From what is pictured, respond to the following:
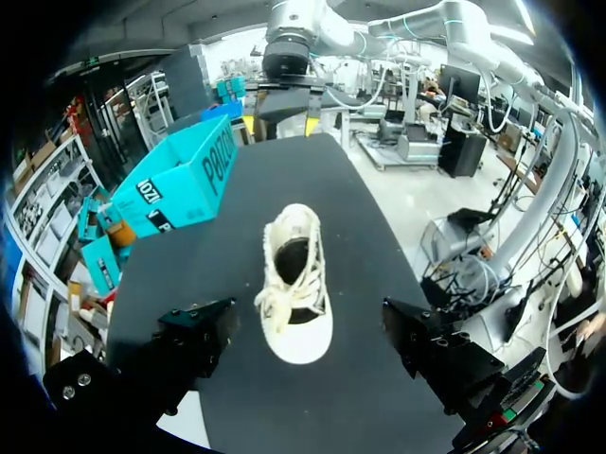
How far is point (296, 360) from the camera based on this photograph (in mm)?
220

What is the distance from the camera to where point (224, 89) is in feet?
5.019

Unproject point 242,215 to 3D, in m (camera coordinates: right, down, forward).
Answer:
(-0.148, -0.040, 0.437)

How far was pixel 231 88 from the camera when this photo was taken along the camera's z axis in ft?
5.115

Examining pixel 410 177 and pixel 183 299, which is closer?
pixel 183 299

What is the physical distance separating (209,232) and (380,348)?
1.316 ft

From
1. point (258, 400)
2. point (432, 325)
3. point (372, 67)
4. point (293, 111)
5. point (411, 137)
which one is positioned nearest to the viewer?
point (432, 325)

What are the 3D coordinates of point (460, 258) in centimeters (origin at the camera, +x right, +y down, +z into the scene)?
(76.3, 13.0, 78.5)

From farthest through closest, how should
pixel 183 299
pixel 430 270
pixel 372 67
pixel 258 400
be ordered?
pixel 372 67
pixel 430 270
pixel 183 299
pixel 258 400

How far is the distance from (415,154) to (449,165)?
44.6 centimetres

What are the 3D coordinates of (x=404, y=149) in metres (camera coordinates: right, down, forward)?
(0.972, -0.835, 1.726)

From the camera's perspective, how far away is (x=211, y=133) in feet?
1.486

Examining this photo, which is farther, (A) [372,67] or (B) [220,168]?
(A) [372,67]

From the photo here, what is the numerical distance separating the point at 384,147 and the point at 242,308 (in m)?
2.272

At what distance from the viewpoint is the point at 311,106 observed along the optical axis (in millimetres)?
278

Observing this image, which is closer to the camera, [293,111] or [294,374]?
[294,374]

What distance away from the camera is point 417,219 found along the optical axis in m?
1.381

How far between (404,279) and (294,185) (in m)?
0.338

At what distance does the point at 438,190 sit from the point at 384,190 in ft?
1.983

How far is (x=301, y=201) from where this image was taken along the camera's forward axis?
1.483ft

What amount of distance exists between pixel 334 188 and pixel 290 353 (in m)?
0.376

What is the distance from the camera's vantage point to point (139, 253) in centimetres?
38.1

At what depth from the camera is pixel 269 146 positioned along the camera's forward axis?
0.682 meters
